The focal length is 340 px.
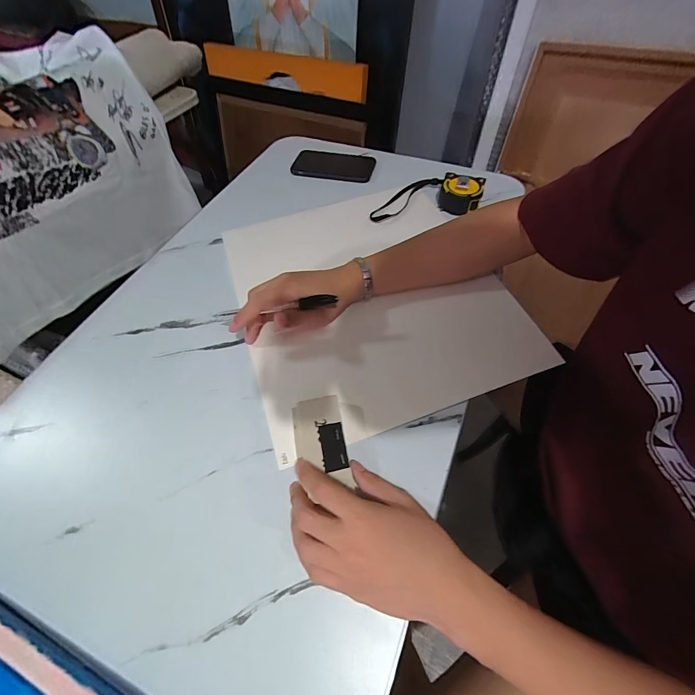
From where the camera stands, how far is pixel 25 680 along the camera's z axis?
9.78 inches

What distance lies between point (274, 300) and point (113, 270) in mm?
434

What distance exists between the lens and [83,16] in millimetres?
1473

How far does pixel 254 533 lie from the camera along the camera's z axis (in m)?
0.319

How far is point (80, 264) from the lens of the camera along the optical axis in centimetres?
56.0

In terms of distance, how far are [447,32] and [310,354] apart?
104.3cm

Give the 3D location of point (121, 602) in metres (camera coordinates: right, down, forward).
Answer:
(-0.196, 0.221, 0.293)

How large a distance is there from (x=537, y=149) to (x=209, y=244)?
79.9cm

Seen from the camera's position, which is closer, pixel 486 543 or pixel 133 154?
pixel 133 154

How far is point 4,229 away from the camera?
0.459 metres

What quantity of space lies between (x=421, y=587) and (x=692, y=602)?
0.713 feet

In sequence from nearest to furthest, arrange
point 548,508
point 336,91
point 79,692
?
point 79,692, point 548,508, point 336,91

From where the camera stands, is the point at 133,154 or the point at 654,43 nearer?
the point at 133,154

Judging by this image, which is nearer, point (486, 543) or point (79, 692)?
point (79, 692)

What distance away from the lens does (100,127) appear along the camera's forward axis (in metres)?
0.528

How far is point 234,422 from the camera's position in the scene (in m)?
0.374

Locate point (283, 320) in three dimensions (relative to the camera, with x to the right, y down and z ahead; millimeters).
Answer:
(-69, -29, 363)

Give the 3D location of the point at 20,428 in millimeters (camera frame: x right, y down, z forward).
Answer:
(-366, 91, 378)

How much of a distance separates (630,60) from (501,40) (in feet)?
0.904

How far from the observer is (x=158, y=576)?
30.5cm

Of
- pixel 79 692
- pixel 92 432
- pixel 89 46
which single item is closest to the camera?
pixel 79 692

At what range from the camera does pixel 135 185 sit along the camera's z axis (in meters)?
0.603

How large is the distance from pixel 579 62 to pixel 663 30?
155mm
